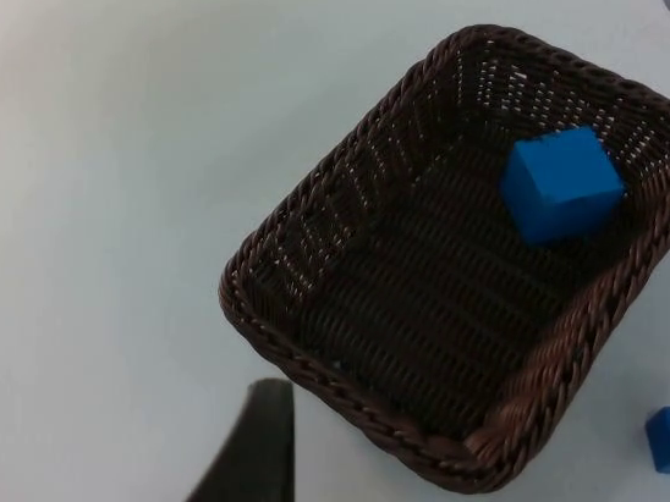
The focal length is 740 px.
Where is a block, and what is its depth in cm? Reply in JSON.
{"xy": [560, 183], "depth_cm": 45.3}
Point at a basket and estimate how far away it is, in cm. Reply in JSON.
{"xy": [303, 222], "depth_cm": 46.1}
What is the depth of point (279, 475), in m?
0.09
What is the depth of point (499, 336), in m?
0.46
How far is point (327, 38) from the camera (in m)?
0.64
